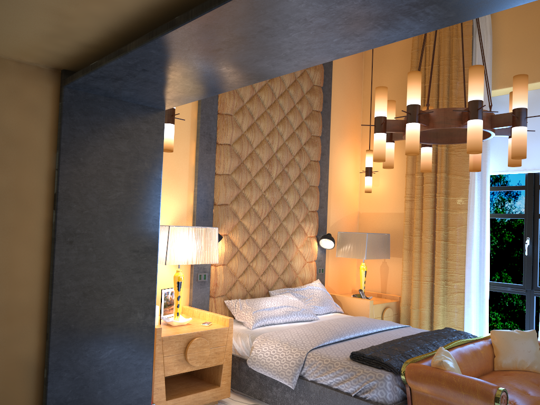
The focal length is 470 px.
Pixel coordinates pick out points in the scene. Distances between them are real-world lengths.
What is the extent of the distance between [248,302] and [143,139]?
2301 millimetres

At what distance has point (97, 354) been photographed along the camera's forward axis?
247 cm

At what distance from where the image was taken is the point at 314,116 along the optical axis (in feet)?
17.7

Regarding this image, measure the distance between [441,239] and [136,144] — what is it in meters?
3.66

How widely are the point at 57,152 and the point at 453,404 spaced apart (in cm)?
264

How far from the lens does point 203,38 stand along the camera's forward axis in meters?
1.66

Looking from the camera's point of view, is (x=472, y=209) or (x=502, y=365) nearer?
(x=502, y=365)

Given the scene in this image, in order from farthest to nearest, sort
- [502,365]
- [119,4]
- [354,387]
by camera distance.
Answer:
[502,365]
[354,387]
[119,4]

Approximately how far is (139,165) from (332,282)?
367 cm

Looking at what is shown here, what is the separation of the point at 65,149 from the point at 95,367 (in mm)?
1142

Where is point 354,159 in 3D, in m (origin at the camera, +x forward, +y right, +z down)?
(6.09, 1.10, -0.69)

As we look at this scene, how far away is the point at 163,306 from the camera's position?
400cm

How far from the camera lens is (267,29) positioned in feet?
5.16

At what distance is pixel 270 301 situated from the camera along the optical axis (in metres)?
4.59

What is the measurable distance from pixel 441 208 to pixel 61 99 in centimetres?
405

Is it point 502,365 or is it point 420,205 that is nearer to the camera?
point 502,365

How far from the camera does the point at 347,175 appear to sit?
19.6 feet

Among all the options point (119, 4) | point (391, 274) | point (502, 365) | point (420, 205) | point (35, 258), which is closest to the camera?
point (119, 4)

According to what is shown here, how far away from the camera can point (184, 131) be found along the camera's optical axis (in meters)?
4.30

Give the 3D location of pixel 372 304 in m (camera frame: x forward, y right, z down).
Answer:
(5.17, 1.14, 1.02)

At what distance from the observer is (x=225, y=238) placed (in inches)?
178

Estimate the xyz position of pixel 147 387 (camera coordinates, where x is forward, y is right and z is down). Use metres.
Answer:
(2.67, -0.70, 1.00)

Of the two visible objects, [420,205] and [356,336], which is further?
[420,205]
